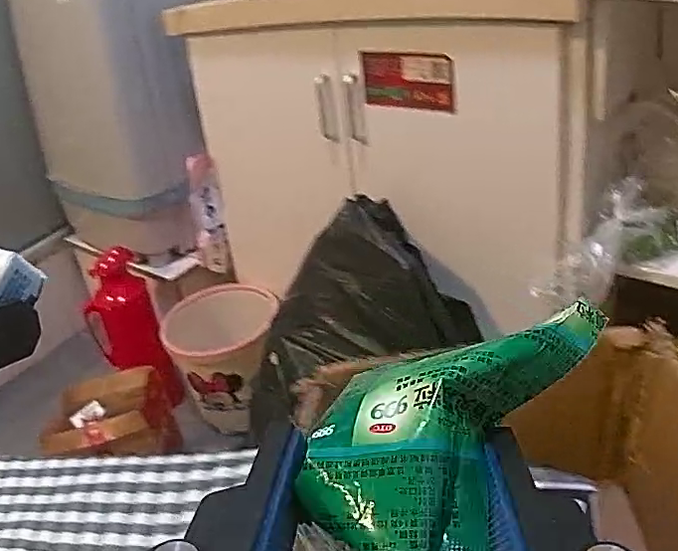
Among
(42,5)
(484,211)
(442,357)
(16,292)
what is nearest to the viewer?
(442,357)

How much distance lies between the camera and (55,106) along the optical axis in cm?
124.6

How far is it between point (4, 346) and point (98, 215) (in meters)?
1.25

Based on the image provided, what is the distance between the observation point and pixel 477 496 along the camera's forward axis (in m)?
0.11

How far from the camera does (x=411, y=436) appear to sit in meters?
0.11

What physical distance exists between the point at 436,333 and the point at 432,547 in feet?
2.39

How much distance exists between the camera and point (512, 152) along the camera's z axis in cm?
74.9

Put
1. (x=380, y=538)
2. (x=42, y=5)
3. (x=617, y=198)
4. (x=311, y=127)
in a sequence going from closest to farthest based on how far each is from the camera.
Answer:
1. (x=380, y=538)
2. (x=617, y=198)
3. (x=311, y=127)
4. (x=42, y=5)

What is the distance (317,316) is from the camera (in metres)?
0.93

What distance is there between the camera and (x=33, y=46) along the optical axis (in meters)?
1.20

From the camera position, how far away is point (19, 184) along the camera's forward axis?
1416 millimetres

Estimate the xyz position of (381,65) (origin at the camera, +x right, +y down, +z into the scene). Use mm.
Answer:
(55, -290, 812)

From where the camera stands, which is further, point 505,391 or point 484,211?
point 484,211

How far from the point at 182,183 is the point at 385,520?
120.2 centimetres

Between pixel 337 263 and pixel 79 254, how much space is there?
0.92m

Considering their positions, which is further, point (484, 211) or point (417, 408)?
point (484, 211)

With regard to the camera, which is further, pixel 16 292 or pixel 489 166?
pixel 489 166

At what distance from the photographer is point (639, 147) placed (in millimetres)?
773

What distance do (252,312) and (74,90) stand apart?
1.968 feet

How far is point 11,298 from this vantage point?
0.587 ft

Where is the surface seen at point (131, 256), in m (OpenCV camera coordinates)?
(-0.421, -0.040, 1.199)

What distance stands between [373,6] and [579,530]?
778 mm

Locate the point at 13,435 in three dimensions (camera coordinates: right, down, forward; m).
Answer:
(-0.793, 0.378, 1.303)
